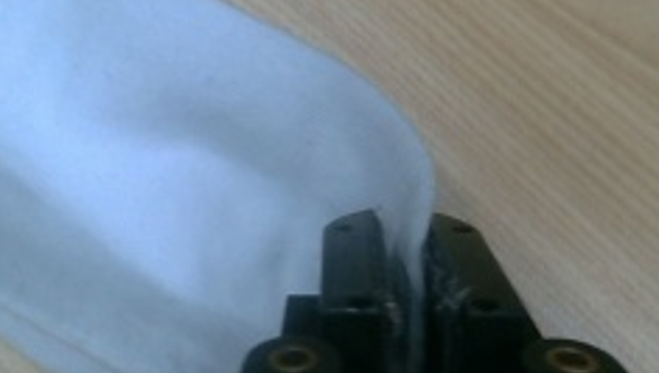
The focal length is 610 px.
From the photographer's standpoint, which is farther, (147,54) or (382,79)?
(382,79)

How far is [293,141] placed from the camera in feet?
0.376

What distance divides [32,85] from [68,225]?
0.028 metres

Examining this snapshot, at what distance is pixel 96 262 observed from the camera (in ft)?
0.326

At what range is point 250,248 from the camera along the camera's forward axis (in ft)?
0.341

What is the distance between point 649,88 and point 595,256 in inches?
1.82

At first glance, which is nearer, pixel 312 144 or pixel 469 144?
pixel 312 144

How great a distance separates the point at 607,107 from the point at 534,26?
0.087ft

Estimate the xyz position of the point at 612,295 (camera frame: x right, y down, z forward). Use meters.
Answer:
(0.062, 0.024, 0.130)

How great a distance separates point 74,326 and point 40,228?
1.8 centimetres

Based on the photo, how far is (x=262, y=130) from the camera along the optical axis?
11.4 centimetres

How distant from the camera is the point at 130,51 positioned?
4.59 inches

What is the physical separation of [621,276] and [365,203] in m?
0.063

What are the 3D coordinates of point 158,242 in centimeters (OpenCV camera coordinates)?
(-2.8, 0.9, 10.1)

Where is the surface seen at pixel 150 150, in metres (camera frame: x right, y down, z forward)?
(-0.031, -0.006, 0.108)

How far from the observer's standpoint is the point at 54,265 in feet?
0.323

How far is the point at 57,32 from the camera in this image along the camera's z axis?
0.382 ft

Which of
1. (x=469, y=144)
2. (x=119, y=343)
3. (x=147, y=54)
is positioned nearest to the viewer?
(x=119, y=343)

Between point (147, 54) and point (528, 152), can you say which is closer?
point (147, 54)

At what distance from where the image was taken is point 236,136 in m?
0.113

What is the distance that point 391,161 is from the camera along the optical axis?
0.113 meters

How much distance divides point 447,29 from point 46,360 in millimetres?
111

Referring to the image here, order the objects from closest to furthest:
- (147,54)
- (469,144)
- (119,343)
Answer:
1. (119,343)
2. (147,54)
3. (469,144)
